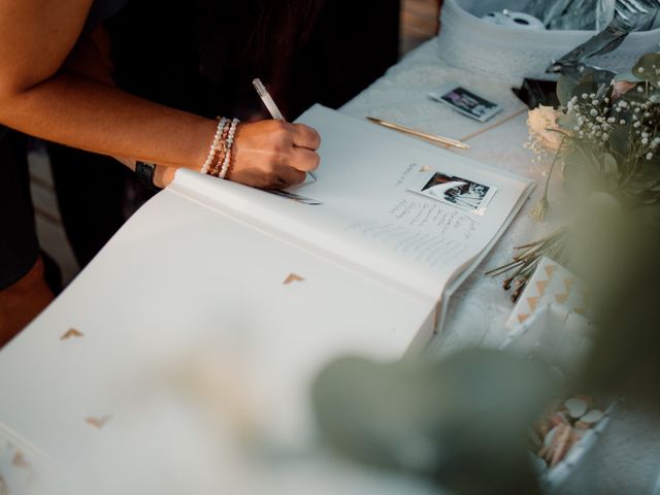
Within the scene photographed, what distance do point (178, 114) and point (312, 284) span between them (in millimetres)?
352

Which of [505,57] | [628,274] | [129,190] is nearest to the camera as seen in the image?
[628,274]

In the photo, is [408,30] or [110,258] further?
[408,30]

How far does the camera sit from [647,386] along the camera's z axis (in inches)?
8.8

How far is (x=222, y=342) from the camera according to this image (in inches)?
20.7

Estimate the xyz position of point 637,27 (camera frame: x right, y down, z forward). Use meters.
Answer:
(0.54, -0.39, 1.09)

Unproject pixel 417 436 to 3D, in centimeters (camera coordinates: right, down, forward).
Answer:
(4, 8, 25)

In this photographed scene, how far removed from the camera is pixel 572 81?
84cm

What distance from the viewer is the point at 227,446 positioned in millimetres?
471

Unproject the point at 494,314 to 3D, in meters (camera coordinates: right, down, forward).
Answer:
(0.20, 0.08, 0.74)

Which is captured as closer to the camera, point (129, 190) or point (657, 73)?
point (657, 73)

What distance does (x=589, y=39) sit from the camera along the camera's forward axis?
1.03 meters

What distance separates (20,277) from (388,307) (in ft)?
2.65

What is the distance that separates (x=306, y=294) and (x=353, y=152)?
342 mm

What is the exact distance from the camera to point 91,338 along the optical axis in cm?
62

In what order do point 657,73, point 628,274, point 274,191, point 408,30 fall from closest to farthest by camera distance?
point 628,274
point 657,73
point 274,191
point 408,30

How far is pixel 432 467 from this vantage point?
0.24m

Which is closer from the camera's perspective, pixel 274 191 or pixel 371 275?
pixel 371 275

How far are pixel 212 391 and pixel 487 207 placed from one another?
0.48 meters

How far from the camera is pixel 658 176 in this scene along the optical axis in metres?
0.69

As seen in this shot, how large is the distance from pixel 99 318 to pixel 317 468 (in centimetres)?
45

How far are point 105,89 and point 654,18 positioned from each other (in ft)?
3.09

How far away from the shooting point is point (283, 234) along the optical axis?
0.74 m
